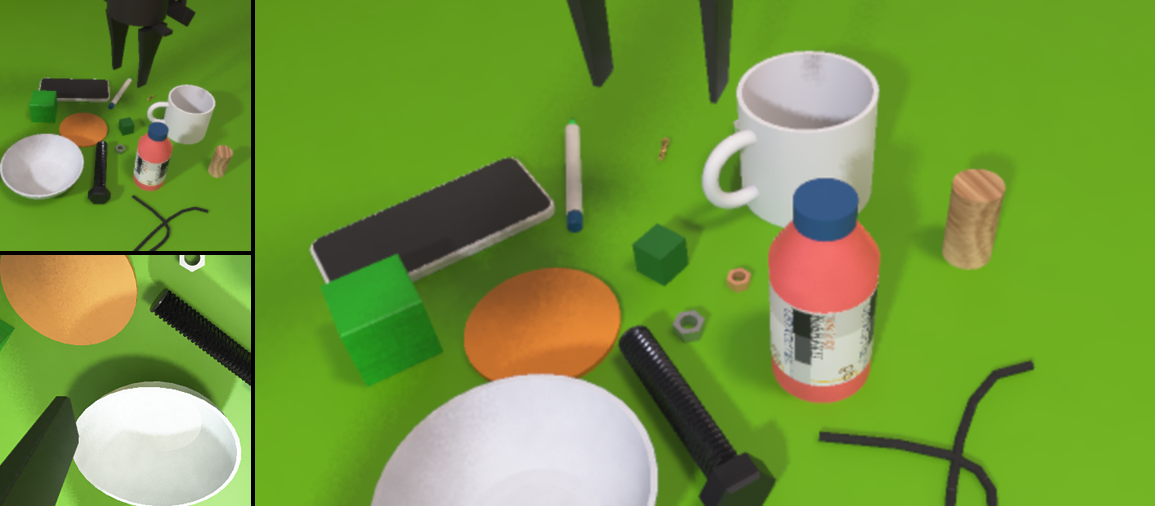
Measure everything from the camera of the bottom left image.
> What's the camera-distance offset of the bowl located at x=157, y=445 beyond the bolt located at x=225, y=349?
9.1 cm.
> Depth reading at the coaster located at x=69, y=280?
25.9 cm.
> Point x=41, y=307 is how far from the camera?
27.5 cm.
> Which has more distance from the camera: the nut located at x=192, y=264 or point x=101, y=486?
Point x=101, y=486.
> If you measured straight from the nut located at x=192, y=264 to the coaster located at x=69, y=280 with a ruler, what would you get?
8.4 cm.
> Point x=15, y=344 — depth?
30.4 cm.
